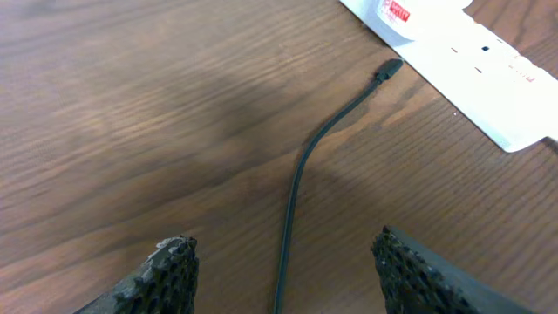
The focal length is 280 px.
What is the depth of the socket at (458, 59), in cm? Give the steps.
True size ≈ 6.0 cm
Edges: (433, 87), (487, 29)
Size in the image = √((487 − 433)² + (87 − 29)²) = 79 px
Depth = focal length × true size / size in the image = 280 × 6.0 / 79 = 21.3 cm
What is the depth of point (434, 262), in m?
0.07
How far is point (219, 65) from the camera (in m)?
0.23
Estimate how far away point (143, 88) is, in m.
0.22
